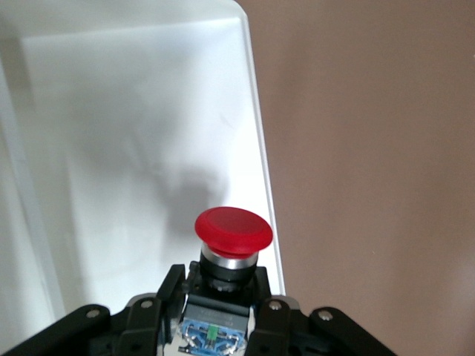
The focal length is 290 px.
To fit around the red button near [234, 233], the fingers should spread 0.04 meters.
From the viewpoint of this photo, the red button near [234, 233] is 0.14 meters away.
